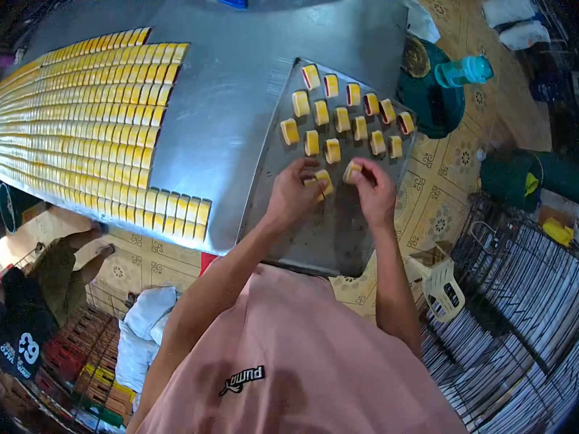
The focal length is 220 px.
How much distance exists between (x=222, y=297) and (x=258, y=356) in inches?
4.73

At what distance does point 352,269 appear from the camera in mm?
540

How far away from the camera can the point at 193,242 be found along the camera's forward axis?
18.85 inches

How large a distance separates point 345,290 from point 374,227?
4.239 ft

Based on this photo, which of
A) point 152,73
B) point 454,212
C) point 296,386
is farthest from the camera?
point 454,212

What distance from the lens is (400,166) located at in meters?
0.47

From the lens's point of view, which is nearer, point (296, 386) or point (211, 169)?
point (296, 386)

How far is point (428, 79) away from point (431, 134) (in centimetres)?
23.9

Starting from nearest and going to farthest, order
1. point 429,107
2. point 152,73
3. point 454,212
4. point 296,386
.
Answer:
point 296,386 → point 152,73 → point 429,107 → point 454,212

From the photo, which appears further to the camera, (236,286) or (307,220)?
(307,220)

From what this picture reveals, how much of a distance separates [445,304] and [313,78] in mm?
1648

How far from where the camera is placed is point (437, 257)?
1500 millimetres

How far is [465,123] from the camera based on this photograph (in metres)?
1.15

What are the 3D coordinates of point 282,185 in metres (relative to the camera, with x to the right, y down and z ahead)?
(-0.013, -0.054, 0.378)

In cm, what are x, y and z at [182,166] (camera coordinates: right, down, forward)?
(-23.1, -11.0, 43.4)

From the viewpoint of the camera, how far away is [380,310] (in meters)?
0.37

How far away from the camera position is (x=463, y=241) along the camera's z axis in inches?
56.25

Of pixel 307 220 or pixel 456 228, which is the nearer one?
pixel 307 220

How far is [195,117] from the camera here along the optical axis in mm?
407

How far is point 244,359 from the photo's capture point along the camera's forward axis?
226mm

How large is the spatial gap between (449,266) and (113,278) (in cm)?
258.5

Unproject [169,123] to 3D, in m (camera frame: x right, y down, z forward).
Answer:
(-0.260, -0.204, 0.402)

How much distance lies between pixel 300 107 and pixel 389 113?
0.641ft
